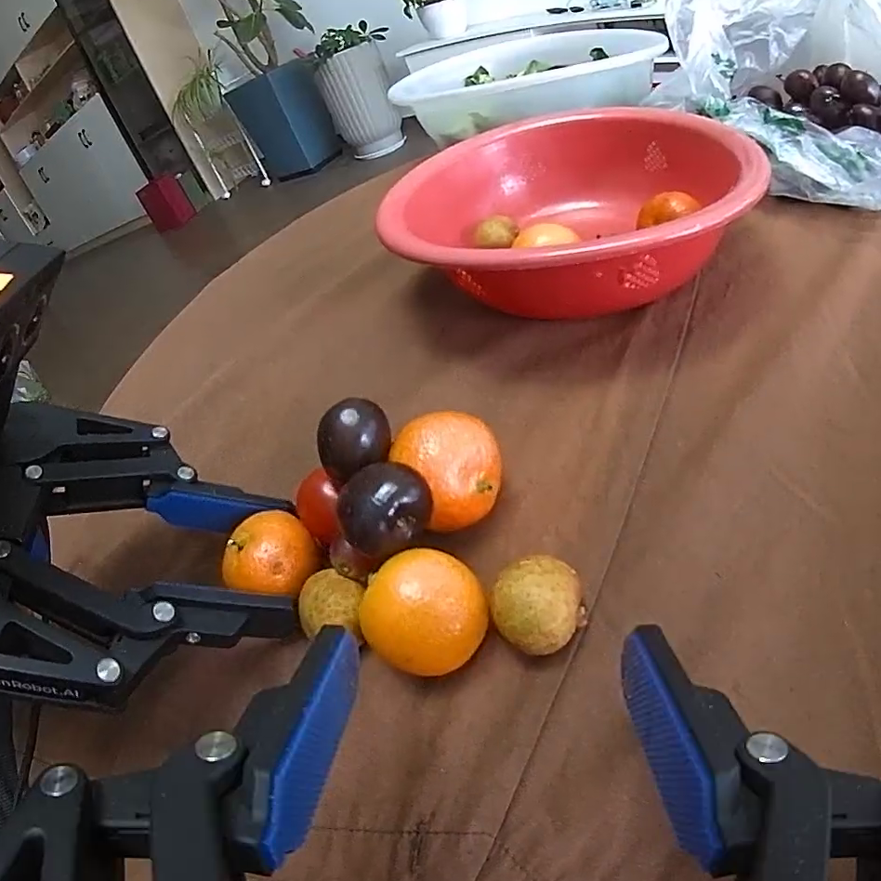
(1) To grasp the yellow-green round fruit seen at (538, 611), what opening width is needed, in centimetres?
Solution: Approx. 2.5 centimetres.
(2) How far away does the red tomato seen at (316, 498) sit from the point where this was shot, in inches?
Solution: Approx. 7.5 inches.
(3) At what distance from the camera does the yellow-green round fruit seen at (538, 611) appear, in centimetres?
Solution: Approx. 14.9 centimetres.
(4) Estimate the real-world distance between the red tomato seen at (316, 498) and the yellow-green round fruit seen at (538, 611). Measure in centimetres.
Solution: Approx. 8.9 centimetres.
